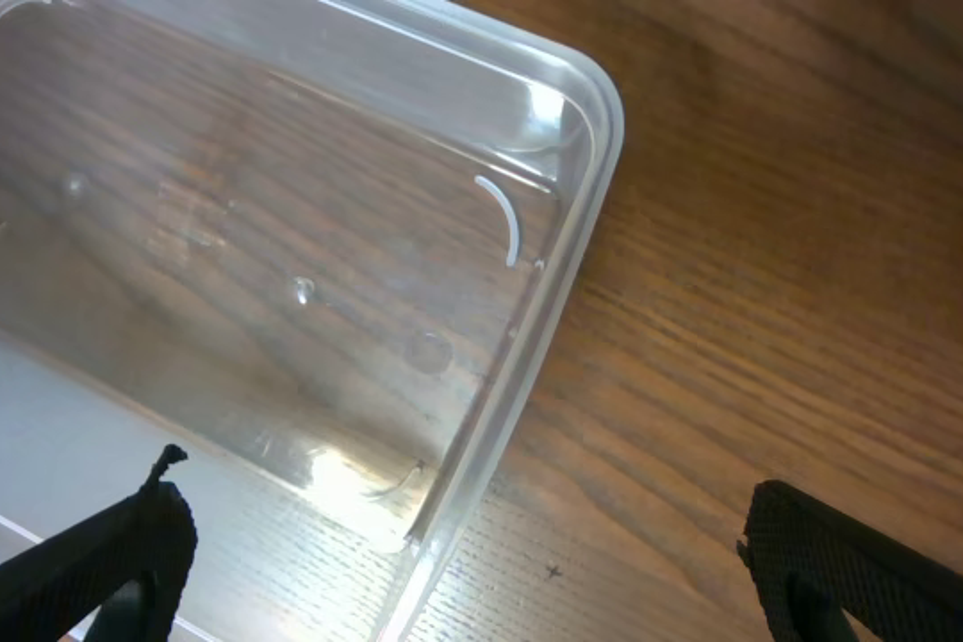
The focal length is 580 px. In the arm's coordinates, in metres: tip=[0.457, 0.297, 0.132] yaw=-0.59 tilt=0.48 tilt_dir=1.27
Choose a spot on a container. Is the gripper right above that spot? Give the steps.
Container: pixel (248, 197)
Spot straight below the gripper: (516, 416)
Error right in the image ≈ -0.116 m
Error up in the image ≈ 0.091 m
Image right, in the arm's axes = (cos(yaw), sin(yaw)) = (cos(-0.59), sin(-0.59)) = (0.831, -0.556)
Image up, in the arm's axes = (-sin(yaw), cos(yaw)) = (0.556, 0.831)
Move = error right × image right + error up × image up = -0.116 × (0.831, -0.556) + 0.091 × (0.556, 0.831) = (-0.046, 0.140) m
Target = tip + move = (0.457, 0.297) + (-0.046, 0.140) = (0.411, 0.437) m
Length of the move = √((-0.046)² + 0.140²) = 0.147 m
Lined up (within 0.02 m)? 0.147 ≥ 0.02, so no
